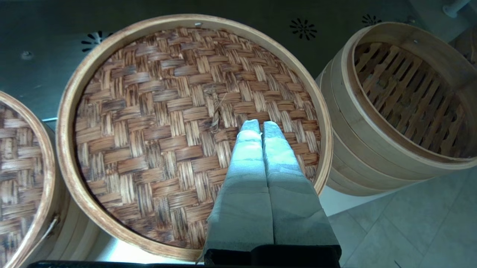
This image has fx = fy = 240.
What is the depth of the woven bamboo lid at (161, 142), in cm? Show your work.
Physical size ≈ 26.5 cm
Opposite edges: (70, 191), (304, 67)
Size in the image = √((304 - 70)² + (191 - 67)²) = 265 px
Depth = focal length · physical size / size in the image = 240 · 26.5 / 265 = 24.0 cm
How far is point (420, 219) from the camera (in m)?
1.475
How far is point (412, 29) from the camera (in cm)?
40.9
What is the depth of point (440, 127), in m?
0.387
